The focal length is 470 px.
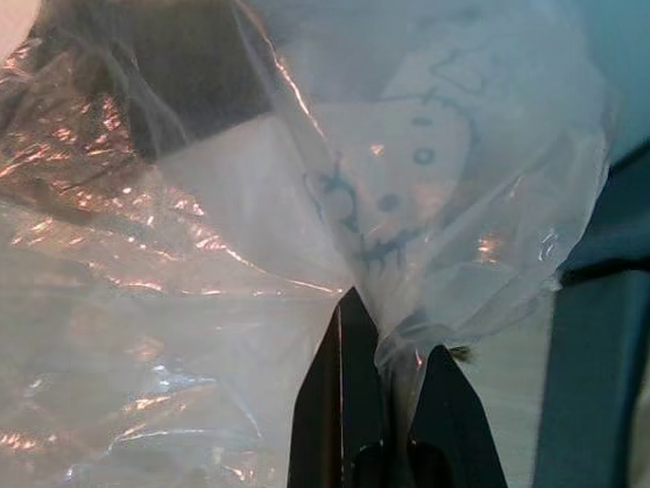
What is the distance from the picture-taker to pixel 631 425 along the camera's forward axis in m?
0.525

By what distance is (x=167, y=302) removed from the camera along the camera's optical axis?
0.449ft

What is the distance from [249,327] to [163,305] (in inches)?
1.05

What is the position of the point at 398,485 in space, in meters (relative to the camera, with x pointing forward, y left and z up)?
(0.072, -0.011, -0.037)

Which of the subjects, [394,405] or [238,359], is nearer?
[394,405]

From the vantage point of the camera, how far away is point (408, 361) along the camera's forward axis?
0.079 metres

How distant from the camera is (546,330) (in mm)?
732

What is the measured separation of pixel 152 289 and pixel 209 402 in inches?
1.43

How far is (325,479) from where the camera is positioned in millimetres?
66

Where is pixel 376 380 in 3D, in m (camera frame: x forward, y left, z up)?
(0.076, -0.008, -0.022)

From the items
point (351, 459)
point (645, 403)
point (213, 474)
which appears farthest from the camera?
point (645, 403)

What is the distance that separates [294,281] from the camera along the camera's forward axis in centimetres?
13.3

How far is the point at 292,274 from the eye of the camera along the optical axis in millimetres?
132

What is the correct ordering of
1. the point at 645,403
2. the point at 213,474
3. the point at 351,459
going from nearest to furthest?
the point at 351,459 → the point at 213,474 → the point at 645,403

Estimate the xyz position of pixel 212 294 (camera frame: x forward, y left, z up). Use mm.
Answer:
(135, 32, -14)

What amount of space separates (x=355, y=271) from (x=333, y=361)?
24mm

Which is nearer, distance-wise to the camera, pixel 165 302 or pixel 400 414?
pixel 400 414

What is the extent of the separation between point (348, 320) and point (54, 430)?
104 millimetres

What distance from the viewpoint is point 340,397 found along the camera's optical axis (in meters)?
0.075

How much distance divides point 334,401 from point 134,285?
88 millimetres

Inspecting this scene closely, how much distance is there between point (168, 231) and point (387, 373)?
0.284ft

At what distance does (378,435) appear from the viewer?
0.069m
